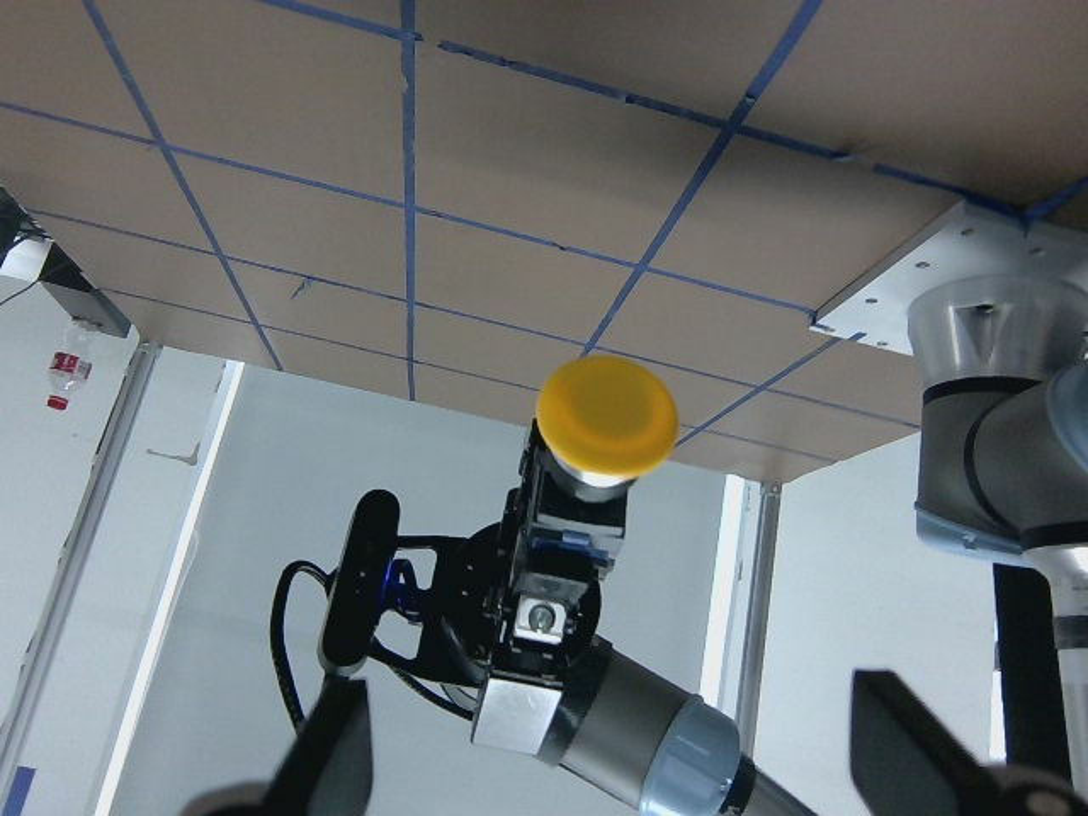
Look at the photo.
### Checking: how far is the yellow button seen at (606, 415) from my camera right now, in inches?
12.3 in

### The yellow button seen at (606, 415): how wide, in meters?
0.058 m

